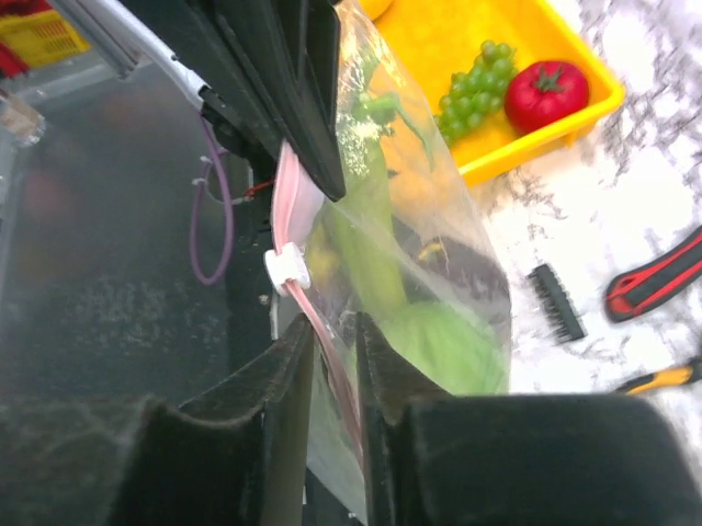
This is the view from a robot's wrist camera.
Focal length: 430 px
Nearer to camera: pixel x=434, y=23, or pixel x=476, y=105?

Pixel x=476, y=105.

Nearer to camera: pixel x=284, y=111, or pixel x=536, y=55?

Pixel x=284, y=111.

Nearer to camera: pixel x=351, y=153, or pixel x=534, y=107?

Pixel x=351, y=153.

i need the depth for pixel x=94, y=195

62.1 centimeters.

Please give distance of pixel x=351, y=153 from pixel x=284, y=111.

4.8 centimeters.

